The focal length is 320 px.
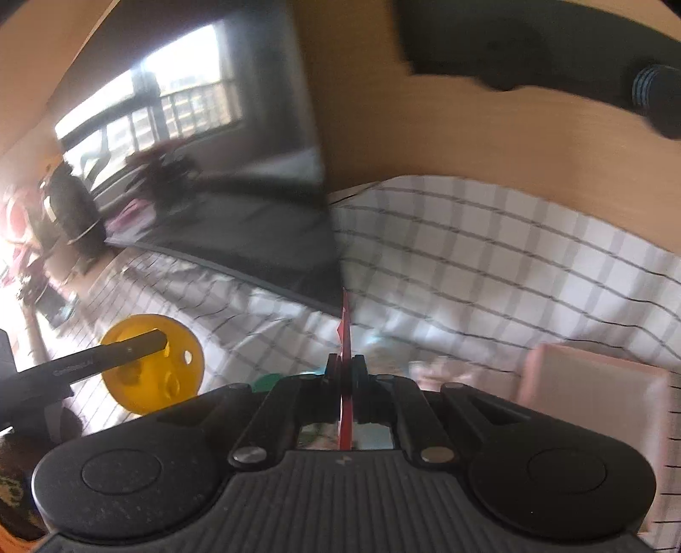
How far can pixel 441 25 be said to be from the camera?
0.650 feet

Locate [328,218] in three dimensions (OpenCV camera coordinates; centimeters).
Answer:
(-1.6, -5.6, 26.1)

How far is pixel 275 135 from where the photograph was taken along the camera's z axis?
0.766 feet

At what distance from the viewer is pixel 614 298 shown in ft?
0.87

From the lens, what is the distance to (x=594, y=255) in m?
0.27

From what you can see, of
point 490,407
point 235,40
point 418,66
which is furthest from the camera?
point 418,66

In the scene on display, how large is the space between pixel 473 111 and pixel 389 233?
19.8 cm

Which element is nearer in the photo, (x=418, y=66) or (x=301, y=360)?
(x=418, y=66)

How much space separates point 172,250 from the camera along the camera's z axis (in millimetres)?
507

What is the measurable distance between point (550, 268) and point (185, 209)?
18.42 inches

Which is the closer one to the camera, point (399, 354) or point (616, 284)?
point (616, 284)

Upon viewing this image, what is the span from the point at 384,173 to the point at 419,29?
0.587 ft

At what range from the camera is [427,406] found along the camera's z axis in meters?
0.08

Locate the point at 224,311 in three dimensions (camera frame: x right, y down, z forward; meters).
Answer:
(-0.207, 0.043, 0.506)

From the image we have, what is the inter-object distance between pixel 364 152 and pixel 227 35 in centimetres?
21.0

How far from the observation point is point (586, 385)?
0.943 ft

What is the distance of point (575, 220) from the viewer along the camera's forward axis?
10.49 inches

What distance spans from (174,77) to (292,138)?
0.545ft

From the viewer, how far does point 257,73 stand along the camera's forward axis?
0.657 ft

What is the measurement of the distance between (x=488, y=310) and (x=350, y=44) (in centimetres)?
33.6

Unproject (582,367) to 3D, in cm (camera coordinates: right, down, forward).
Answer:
(27.3, 9.5, 28.4)

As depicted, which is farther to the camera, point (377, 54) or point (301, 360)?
point (301, 360)

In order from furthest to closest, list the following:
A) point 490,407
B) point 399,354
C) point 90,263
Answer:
point 90,263, point 399,354, point 490,407
